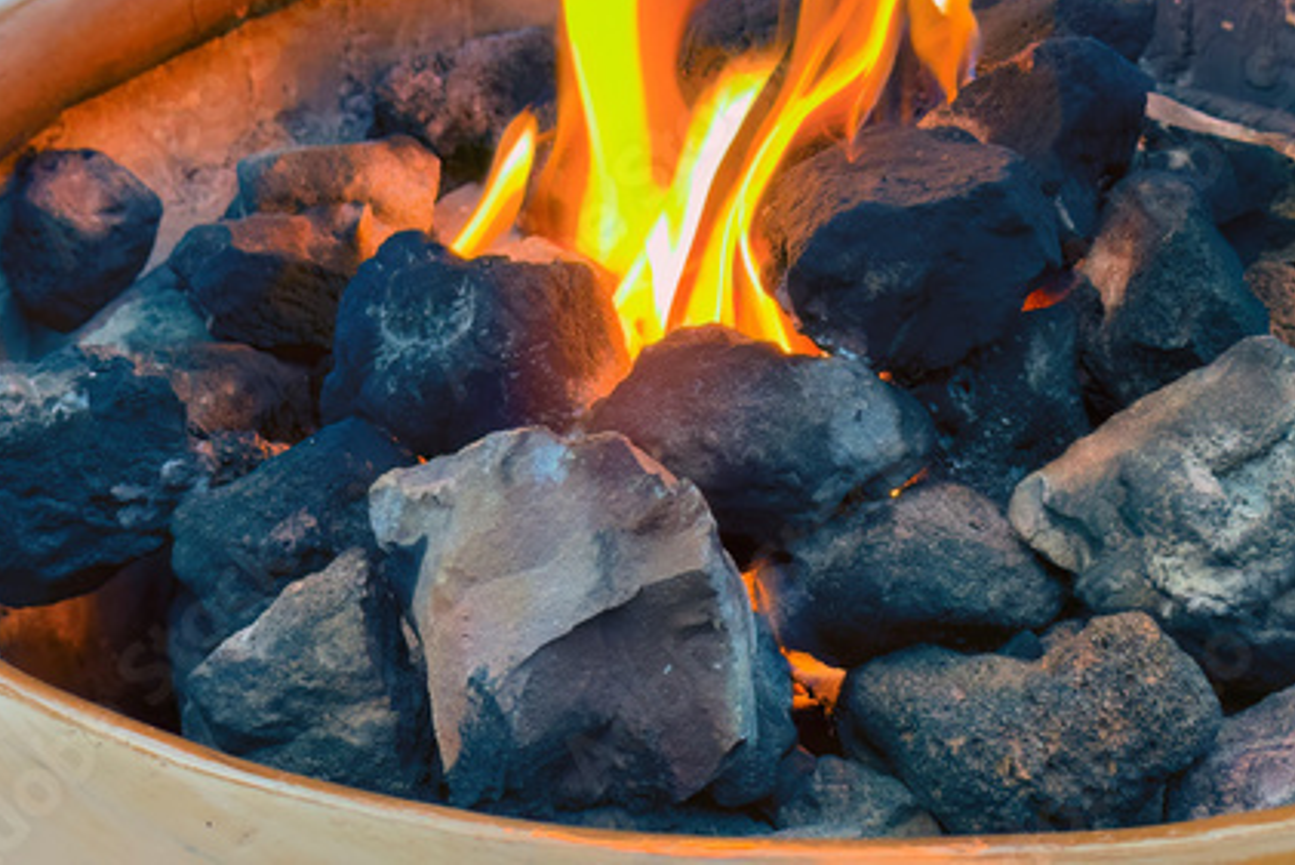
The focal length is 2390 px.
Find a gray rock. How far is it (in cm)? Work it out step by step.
Position in the image: (570, 623)
Opposite edges: (447, 457), (699, 792)
Size in the image = √((699 - 447)² + (792 - 457)²) = 419 px
Physical size ≈ 11.8 cm
Depth = focal length × physical size / size in the image = 2390 × 11.8 / 419 = 67.3 cm
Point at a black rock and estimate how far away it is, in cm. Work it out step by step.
Position in the image: (1038, 728)
Opposite edges: (844, 737), (1219, 715)
Size in the image = √((1219 - 844)² + (737 - 715)²) = 376 px
Physical size ≈ 10.7 cm
Depth = focal length × physical size / size in the image = 2390 × 10.7 / 376 = 68.0 cm
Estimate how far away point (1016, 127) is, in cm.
85.4
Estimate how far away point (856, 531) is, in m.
0.746
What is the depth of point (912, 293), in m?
0.770
